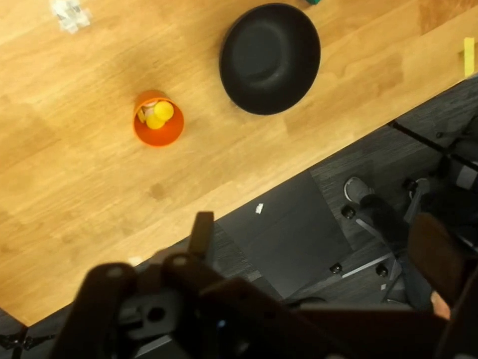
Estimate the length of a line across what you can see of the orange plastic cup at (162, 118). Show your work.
Actual span ≈ 8.2 cm
Edge pixels: (133, 117), (184, 119)
Span in pixels = √((184 - 133)² + (119 - 117)²) = 51 px
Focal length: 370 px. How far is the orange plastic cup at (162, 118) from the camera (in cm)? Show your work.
Depth = focal length · actual span / span in pixels = 370 · 8.2 / 51 = 59.5 cm
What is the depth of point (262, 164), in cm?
73.2
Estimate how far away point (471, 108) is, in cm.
186.2
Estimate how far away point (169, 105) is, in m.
0.58
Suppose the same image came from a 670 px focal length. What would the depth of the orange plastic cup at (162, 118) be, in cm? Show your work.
Depth = focal length · actual span / span in pixels = 670 · 8.2 / 51 = 107.7 cm
